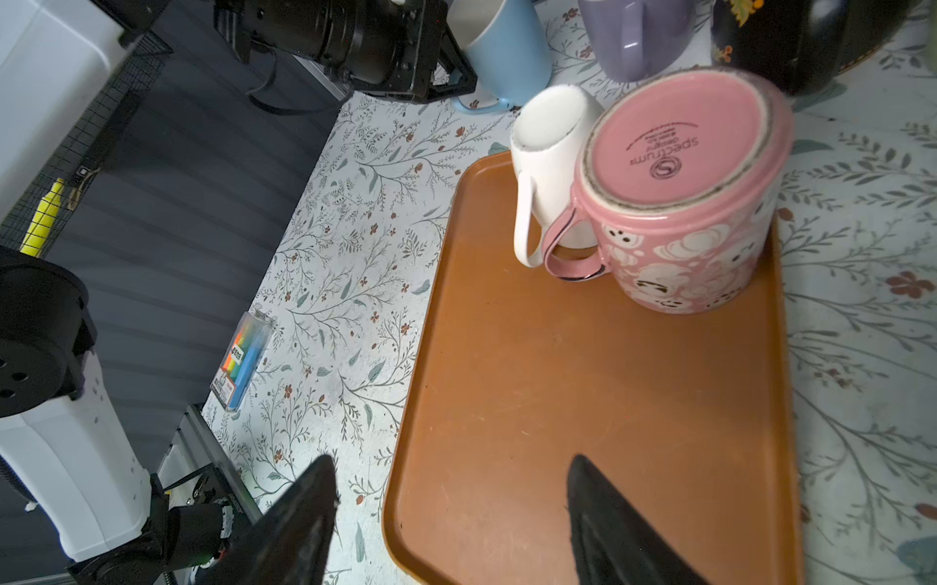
<question>In a 180-degree rotated copy of this photo, is the gripper to the right of the blue mug at x=496, y=29?</question>
<answer>yes</answer>
<question>Which would a lidar pulse from the camera bounce back from sooner: the pink mug at x=688, y=149 or the blue mug at x=496, y=29?</question>
<answer>the pink mug</answer>
<question>To wedge a folded napkin into the gap between the black mug at x=782, y=33 and the blue mug at x=496, y=29, which side of the black mug at x=782, y=33 should it go against, from the camera's view: right or left?</question>
<answer>left</answer>
<question>Would you disagree or agree that, from the camera's view, the black mug at x=782, y=33 is not on the gripper's right?</question>
<answer>disagree</answer>
<question>If a pan meant to centre the purple mug at x=639, y=31 went the right way but far too far, which edge of the view would the purple mug at x=639, y=31 drift toward, left or right?</question>
<answer>left</answer>
<question>To bring the purple mug at x=639, y=31 to the middle of the view, should the viewport pan right or left?</question>
<answer>right</answer>
